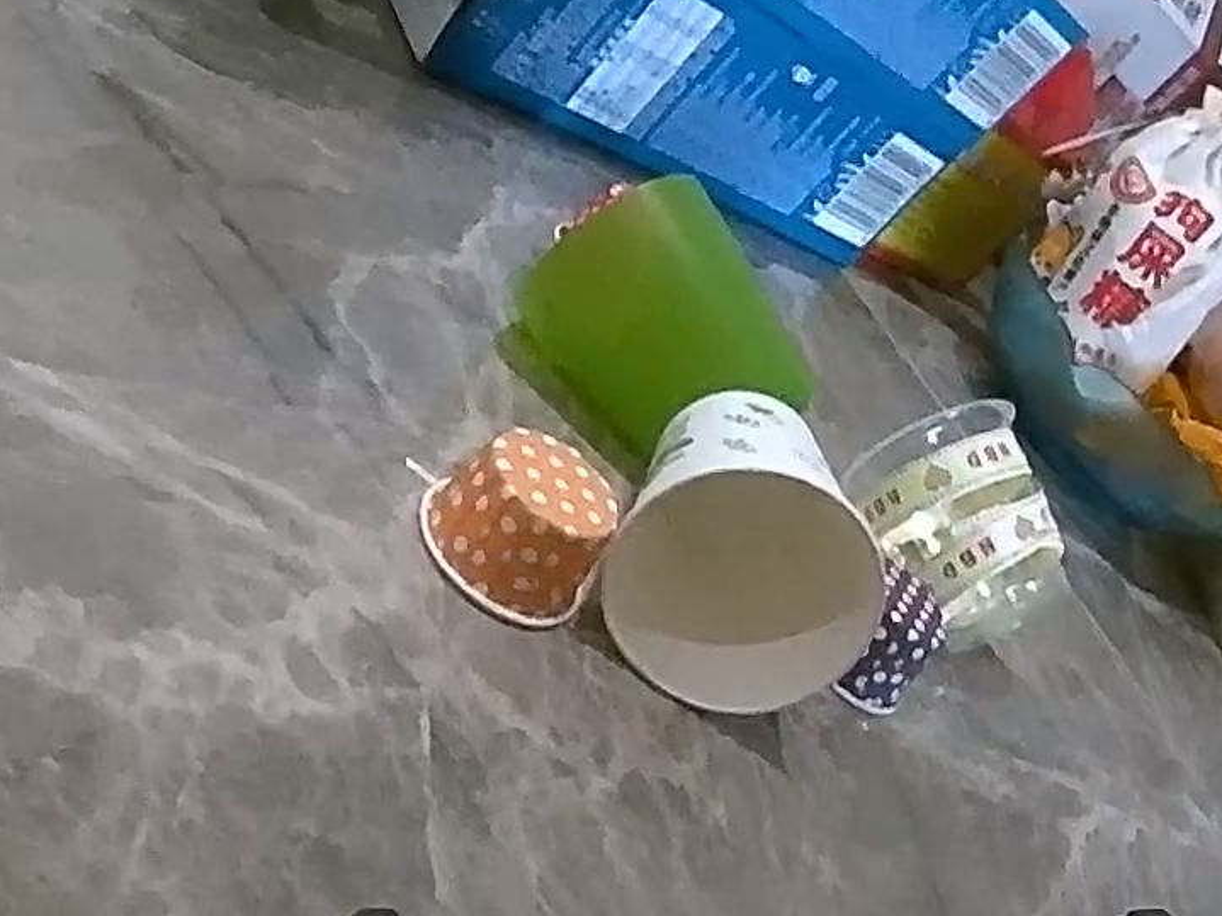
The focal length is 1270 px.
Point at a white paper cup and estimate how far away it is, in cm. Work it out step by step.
Position in the image: (745, 573)
Endpoints: (633, 505), (877, 621)
Size in pixels = sqrt((877 - 633)^2 + (621 - 505)^2) = 270 px
True size ≈ 6.9 cm
Distance from the camera = focal length * true size / size in pixels = 1270 * 6.9 / 270 = 32.5 cm
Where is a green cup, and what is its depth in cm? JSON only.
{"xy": [641, 311], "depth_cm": 37.0}
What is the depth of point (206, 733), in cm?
22.3
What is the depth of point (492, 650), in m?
0.296
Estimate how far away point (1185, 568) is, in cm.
80.9
